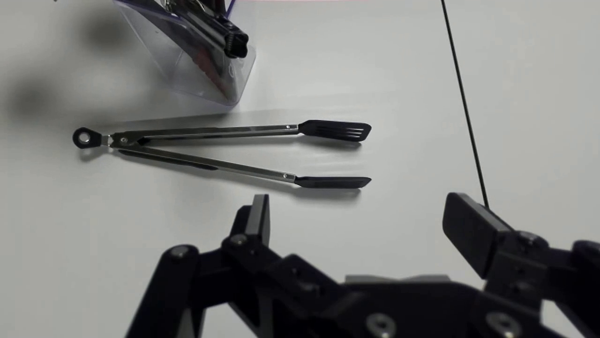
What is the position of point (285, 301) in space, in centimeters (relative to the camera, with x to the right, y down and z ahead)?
(-0.2, 3.5, 8.4)

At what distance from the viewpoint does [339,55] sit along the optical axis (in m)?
0.454

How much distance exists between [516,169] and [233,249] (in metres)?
0.452

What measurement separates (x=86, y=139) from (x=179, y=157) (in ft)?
0.356

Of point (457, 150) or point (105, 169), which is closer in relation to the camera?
point (105, 169)

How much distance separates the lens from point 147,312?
0.082m

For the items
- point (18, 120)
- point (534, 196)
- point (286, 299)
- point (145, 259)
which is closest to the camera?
point (286, 299)

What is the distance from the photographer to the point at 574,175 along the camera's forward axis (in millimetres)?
434

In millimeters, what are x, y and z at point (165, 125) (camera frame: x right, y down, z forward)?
(-165, -54, 407)

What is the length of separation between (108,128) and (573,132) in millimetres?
626

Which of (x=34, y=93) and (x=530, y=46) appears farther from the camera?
(x=530, y=46)

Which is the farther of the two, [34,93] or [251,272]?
[34,93]

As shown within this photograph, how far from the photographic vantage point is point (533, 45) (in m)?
0.484

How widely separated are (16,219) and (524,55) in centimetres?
70.5

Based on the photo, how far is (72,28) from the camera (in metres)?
0.430

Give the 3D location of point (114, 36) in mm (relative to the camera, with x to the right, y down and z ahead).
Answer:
(-243, -178, 433)

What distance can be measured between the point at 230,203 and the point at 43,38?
0.332 m

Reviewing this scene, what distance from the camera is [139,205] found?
14.98 inches

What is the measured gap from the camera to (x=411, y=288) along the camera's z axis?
8.9cm

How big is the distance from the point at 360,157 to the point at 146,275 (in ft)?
0.956

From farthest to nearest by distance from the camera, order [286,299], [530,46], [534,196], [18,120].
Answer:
[530,46]
[534,196]
[18,120]
[286,299]

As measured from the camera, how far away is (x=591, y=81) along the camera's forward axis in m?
0.476

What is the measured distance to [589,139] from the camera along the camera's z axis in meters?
0.450
